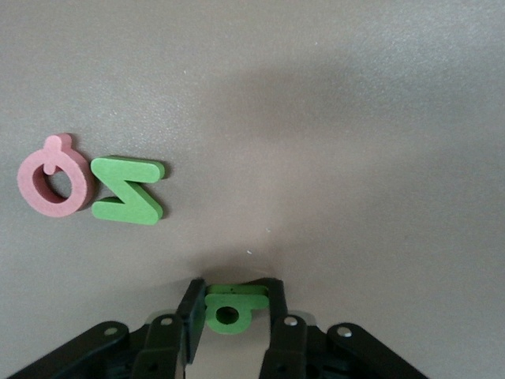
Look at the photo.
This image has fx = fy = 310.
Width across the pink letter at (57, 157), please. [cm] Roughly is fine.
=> Looks like 3 centimeters.
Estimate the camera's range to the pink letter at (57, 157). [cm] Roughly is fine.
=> Around 14 centimeters.
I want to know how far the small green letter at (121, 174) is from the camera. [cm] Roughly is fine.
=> Around 14 centimeters.
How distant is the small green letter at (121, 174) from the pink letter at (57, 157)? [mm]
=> Close to 30 millimeters.
